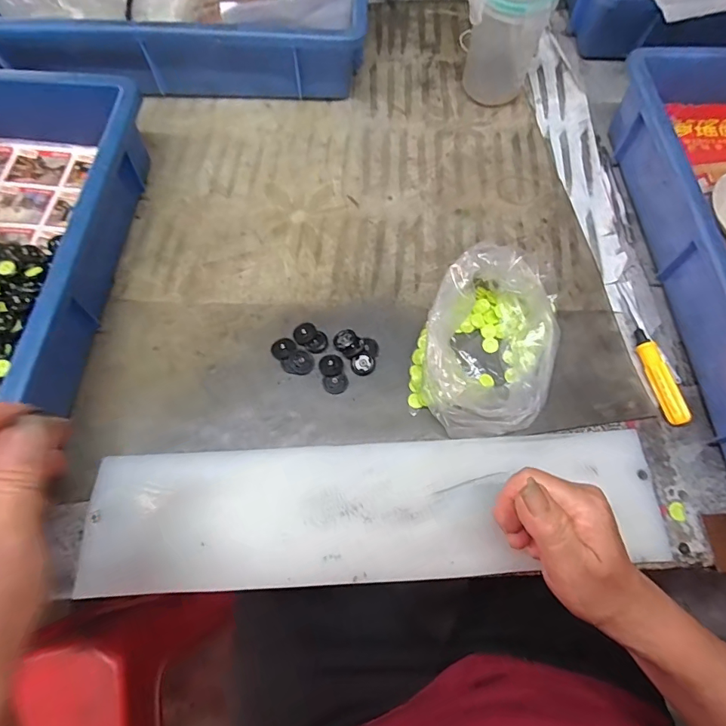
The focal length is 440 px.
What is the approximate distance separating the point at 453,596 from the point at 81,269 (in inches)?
16.27

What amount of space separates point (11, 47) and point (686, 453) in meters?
0.69

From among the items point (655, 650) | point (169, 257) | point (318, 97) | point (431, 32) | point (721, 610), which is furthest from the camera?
point (721, 610)

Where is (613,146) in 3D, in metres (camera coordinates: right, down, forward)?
(0.263, -0.228, 0.465)

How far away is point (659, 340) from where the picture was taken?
0.38 meters

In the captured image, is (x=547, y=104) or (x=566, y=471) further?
(x=547, y=104)

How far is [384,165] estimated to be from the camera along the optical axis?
1.492ft

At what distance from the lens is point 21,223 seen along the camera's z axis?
404 mm

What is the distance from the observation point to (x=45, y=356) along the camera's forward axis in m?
0.29

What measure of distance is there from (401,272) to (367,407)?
135 mm

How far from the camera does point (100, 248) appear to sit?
362 mm

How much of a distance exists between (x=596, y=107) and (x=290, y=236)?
0.37 meters

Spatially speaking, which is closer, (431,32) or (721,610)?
(431,32)

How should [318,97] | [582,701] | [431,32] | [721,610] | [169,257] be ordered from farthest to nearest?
[721,610] → [431,32] → [318,97] → [169,257] → [582,701]

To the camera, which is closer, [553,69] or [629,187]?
[629,187]

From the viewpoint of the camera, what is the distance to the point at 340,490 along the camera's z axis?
0.32 metres

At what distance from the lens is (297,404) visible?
0.35 meters

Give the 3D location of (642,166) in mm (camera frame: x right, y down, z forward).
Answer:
(265, -186, 419)

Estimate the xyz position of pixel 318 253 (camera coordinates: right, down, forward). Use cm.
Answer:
(-4.2, -10.3, 41.4)

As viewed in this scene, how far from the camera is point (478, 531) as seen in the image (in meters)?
0.31

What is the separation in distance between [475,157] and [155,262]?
336mm

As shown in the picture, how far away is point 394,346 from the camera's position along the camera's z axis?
37.6cm

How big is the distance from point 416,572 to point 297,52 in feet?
1.54
